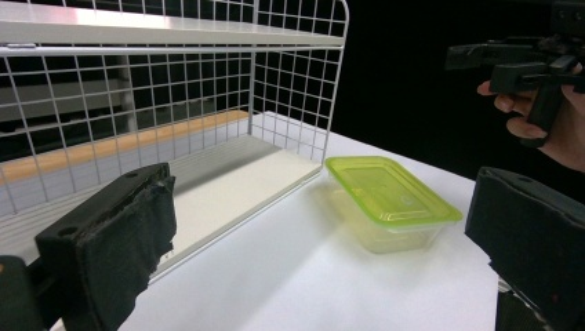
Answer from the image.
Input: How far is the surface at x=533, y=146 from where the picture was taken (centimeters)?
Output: 33.8 cm.
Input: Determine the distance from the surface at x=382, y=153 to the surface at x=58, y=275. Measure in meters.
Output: 0.560 m.
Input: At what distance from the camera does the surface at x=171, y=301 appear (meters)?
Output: 0.243 m.
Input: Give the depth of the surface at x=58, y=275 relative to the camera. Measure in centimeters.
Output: 5.4 cm.
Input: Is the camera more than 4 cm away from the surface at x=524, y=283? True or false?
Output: True.
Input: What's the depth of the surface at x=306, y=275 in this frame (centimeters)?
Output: 28.6 cm.
